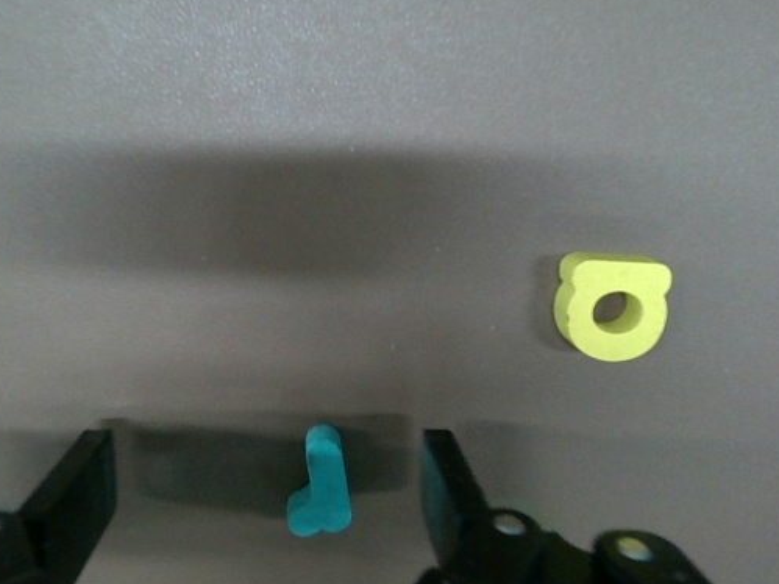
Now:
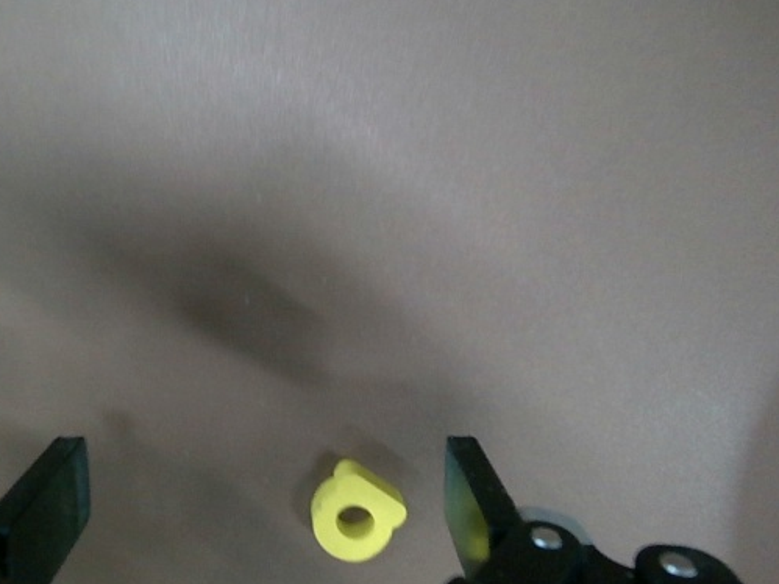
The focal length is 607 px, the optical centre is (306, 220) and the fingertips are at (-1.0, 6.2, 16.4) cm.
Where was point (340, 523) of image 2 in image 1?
[599, 322]
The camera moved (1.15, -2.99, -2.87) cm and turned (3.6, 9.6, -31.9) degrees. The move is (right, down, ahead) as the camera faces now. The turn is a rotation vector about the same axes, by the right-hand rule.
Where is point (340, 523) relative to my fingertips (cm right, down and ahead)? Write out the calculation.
In image 1: (599, 322)
Lens distortion: small
With the camera's turn undone = (599, 322) rotated by (-3.6, -9.6, 31.9) degrees = (389, 462)
Parallax in y = 462 - 523 = -61 px
Pixels from centre = 462 - 220 = 242 px
Depth = (focal length · move down - pixels from centre · move ahead) / parallax = (607 · (-2.99) - 242 · (-2.87)) / (-61) = (-1814.93 - (-694.54)) / (-61) = -1120.39 / (-61) = 18.4 cm
Right of the camera = (x - centre x) · depth / focal length = (340 - 306) · 18.4 / 607 = 1.0 cm
Down from the camera = (y - centre y) · depth / focal length = (523 - 220) · 18.4 / 607 = 9.2 cm
Offset = (right, down, depth) - fingertips = (1.0, 9.2, 18.4) - (-1.0, 6.2, 16.4) = (2.0, 3.0, 2.0) cm
Between the fingers? no
